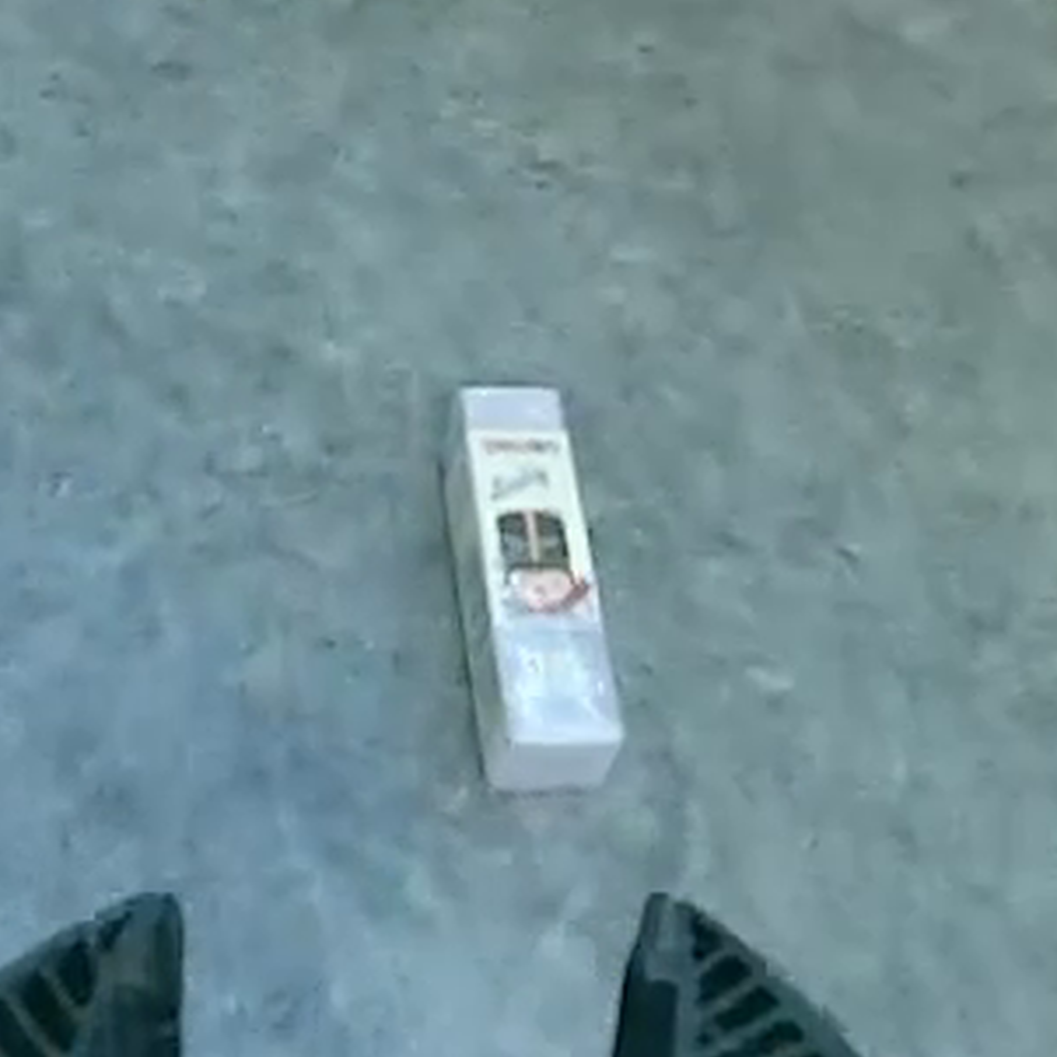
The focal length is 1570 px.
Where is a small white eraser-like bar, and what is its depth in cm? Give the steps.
Location: (533, 635)
Endpoints: (461, 597), (596, 577)
Size in pixels = √((596 - 461)² + (597 - 577)²) = 136 px
True size ≈ 2.0 cm
Distance from the camera = focal length · true size / size in pixels = 1570 · 2.0 / 136 = 23.1 cm
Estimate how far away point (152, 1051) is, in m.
0.121
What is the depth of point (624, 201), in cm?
28.6
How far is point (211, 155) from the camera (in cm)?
28.4
